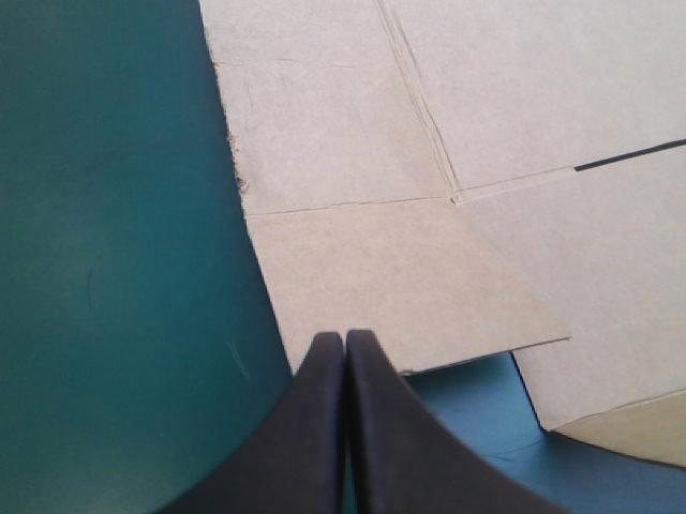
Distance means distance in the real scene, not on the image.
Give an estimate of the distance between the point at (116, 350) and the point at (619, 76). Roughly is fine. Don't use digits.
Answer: eleven inches
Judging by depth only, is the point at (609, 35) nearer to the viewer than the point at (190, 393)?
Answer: no
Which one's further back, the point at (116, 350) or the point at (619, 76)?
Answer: the point at (619, 76)
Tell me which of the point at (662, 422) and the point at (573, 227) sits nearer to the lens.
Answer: the point at (662, 422)
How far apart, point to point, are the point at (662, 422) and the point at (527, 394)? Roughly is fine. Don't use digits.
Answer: two inches
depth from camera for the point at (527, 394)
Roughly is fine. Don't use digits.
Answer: eight inches
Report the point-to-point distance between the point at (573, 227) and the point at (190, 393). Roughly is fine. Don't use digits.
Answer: seven inches
